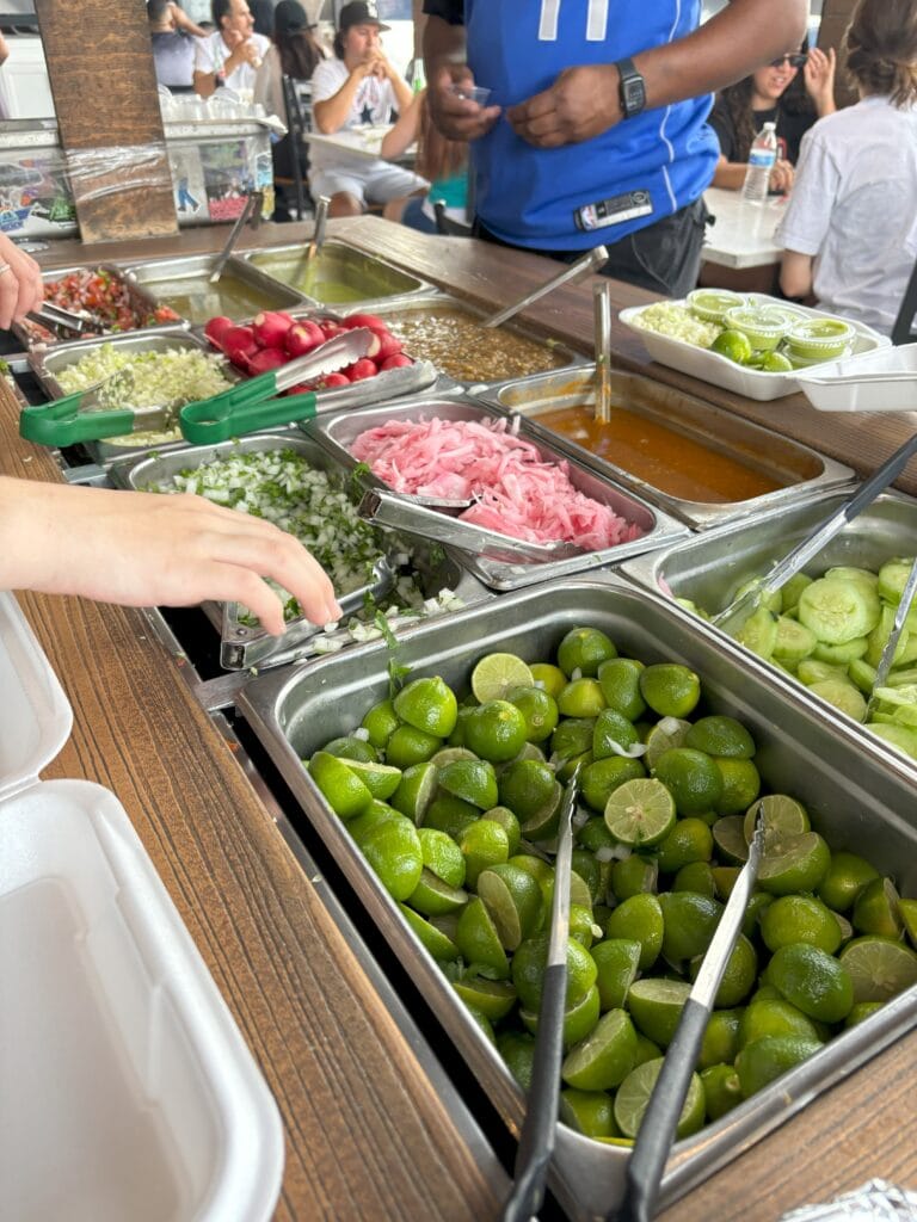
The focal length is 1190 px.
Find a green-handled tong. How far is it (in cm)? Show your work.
Position in the image: (203, 413)
Opposite edges: (22, 436), (367, 352)
Apparent size = sqrt((367 - 22)**2 + (436 - 352)**2) = 355 px
Actual size ~ 28.0 cm
Distance = focal length * actual size / apparent size = 1190 * 28.0 / 355 = 93.9 cm
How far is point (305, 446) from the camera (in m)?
0.973
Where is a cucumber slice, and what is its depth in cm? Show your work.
Position in the image: (838, 610)
Opposite edges: (800, 606), (879, 615)
Apparent size = sqrt((879 - 800)**2 + (615 - 606)**2) = 80 px
Actual size ~ 5.4 cm
Distance = focal length * actual size / apparent size = 1190 * 5.4 / 80 = 80.3 cm
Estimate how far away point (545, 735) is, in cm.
73.5
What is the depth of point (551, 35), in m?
1.303
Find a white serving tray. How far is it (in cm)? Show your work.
Position in the image: (728, 366)
Opposite edges: (648, 352), (887, 345)
Apparent size = sqrt((887 - 648)**2 + (352 - 345)**2) = 239 px
Actual size ~ 20.6 cm
Distance = focal length * actual size / apparent size = 1190 * 20.6 / 239 = 102.6 cm
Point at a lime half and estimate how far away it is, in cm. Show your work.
Position in the image: (640, 812)
Opposite edges: (608, 827), (671, 797)
Apparent size = sqrt((671 - 608)**2 + (827 - 797)**2) = 70 px
Actual size ~ 4.0 cm
Distance = focal length * actual size / apparent size = 1190 * 4.0 / 70 = 68.0 cm
